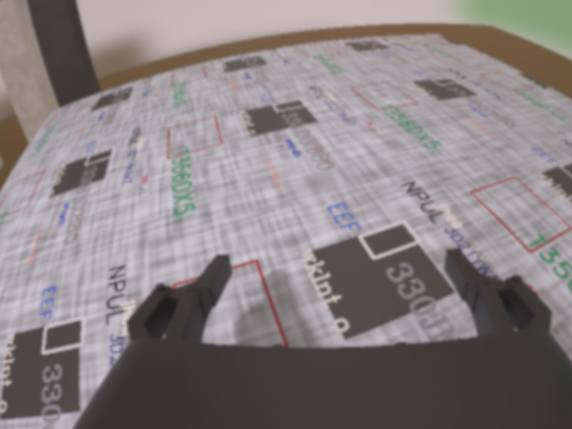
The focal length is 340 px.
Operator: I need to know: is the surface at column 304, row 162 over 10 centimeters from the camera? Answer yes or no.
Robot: yes
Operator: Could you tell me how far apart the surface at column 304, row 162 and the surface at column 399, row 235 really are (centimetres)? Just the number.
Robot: 10.8
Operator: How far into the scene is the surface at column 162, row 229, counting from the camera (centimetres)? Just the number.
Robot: 23.8
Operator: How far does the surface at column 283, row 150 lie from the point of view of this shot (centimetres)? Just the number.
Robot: 29.8
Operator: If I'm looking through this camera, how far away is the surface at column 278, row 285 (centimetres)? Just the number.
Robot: 19.3
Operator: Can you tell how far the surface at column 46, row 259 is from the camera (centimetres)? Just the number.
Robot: 22.8
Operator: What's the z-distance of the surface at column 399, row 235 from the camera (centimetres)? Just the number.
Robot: 20.9
